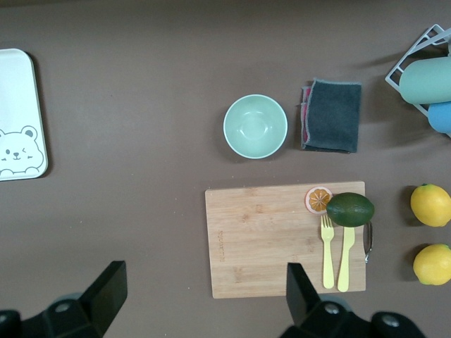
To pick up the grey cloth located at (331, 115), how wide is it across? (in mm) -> 117
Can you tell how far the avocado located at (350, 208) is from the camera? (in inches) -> 19.7
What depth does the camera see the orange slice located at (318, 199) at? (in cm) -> 55.4
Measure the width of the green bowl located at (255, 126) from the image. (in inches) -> 4.8
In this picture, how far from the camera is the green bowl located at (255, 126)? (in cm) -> 55.2
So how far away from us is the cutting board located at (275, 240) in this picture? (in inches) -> 22.4
